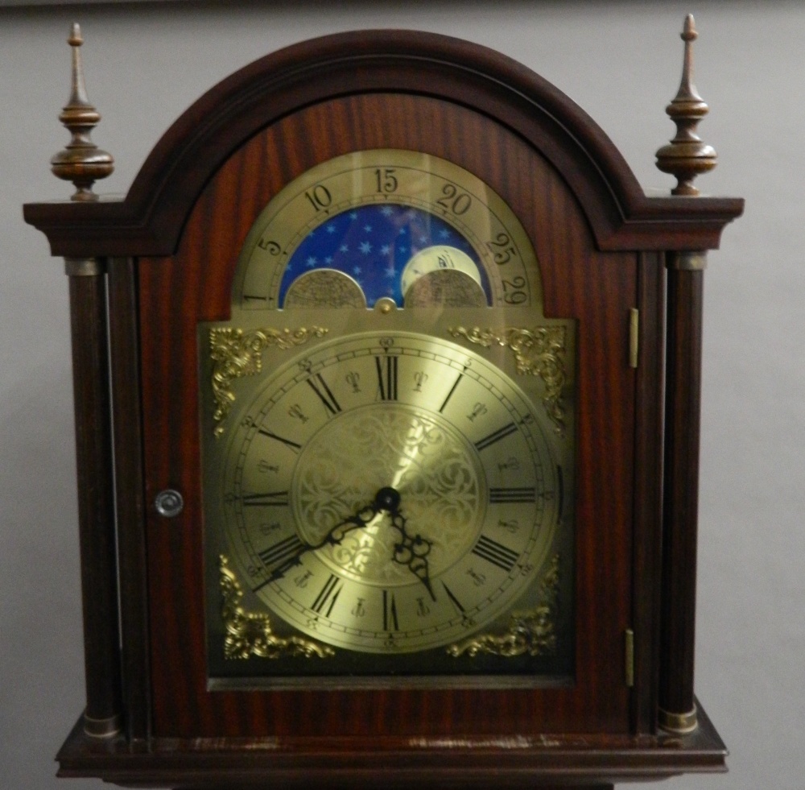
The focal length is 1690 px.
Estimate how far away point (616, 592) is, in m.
1.301
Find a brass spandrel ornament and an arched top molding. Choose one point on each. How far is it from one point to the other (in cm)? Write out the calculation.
Brass spandrel ornament: at (245, 358), depth ≈ 128.3 cm
Arched top molding: at (377, 74), depth ≈ 125.0 cm
Difference in the image plane ≈ 23.3 cm
Depth difference = 128.3 - 125.0 = 3.3 cm
Straight-line distance = √(difference in the image plane² + depth difference²) = √(23.3² + 3.3²) = 23.5 cm
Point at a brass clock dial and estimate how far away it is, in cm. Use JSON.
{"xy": [388, 431], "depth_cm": 129.2}
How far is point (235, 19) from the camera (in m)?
1.596
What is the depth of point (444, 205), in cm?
126.8
